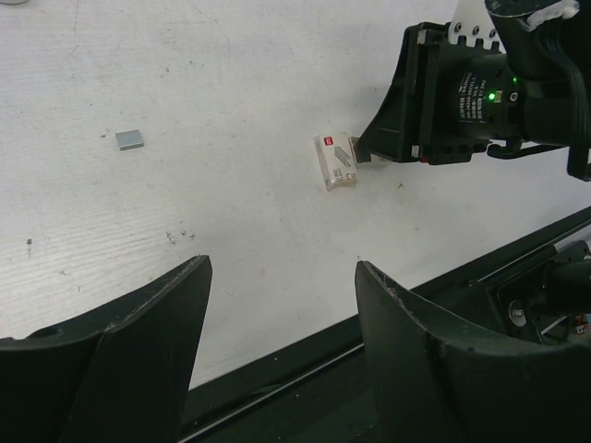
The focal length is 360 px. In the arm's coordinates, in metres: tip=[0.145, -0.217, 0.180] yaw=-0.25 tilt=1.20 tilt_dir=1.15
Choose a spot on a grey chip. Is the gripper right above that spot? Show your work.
Grey chip: pixel (127, 140)
Where the gripper would land: (208, 296)
Gap right in the picture ≈ -0.076 m
Gap up in the picture ≈ 0.122 m
Picture right, in the arm's axes = (cos(yaw), sin(yaw)) = (cos(-0.25), sin(-0.25)) = (0.969, -0.247)
Picture up, in the arm's axes = (-sin(yaw), cos(yaw)) = (0.247, 0.969)
Move = gap right × picture right + gap up × picture up = -0.076 × (0.969, -0.247) + 0.122 × (0.247, 0.969) = (-0.044, 0.137) m
New position = tip + move = (0.145, -0.217) + (-0.044, 0.137) = (0.101, -0.080) m
Distance to move = √((-0.044)² + 0.137²) = 0.144 m
Lined up (within 0.02 m)? 0.144 ≥ 0.02, so no
